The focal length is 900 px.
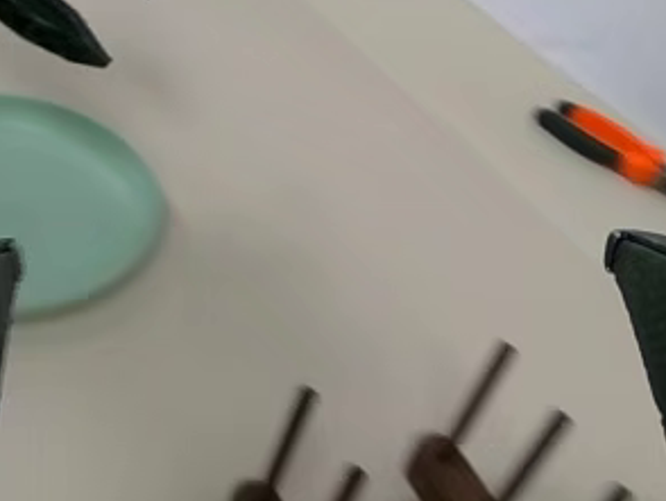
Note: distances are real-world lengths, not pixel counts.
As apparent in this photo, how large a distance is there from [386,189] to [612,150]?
0.648 ft

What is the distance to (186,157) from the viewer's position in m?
0.555

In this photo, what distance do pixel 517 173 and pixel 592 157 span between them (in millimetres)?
77

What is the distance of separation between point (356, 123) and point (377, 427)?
26.8 cm

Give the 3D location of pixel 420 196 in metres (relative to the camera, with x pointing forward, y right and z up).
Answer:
(0.589, 0.055, 0.036)

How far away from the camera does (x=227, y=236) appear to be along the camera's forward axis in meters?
0.511

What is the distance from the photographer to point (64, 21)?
15.05 inches

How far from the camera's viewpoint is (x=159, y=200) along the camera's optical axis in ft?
1.672

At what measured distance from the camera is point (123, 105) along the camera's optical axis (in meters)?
0.571

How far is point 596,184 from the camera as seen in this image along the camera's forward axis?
660mm

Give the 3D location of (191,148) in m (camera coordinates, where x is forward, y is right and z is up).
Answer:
(0.562, -0.090, 0.065)

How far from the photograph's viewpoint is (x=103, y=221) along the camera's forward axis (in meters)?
0.493

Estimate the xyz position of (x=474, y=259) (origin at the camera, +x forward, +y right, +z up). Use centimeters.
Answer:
(55.4, 8.4, -0.5)

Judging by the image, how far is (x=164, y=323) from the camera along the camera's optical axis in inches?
17.76

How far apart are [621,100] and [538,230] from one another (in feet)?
0.800

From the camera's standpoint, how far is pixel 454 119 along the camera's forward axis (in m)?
0.680
